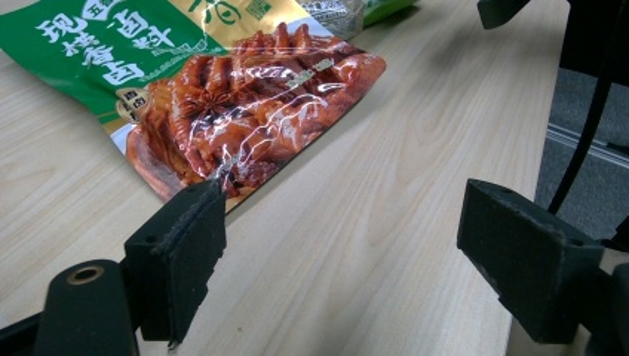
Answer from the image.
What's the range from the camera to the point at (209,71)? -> approximately 20.6 cm
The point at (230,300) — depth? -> approximately 14.1 cm
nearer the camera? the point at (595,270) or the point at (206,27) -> the point at (595,270)
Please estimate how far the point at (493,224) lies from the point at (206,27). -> approximately 22.6 cm
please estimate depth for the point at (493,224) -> approximately 8.1 cm
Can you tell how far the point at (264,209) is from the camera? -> approximately 17.0 cm
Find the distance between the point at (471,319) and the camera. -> approximately 14.0 cm
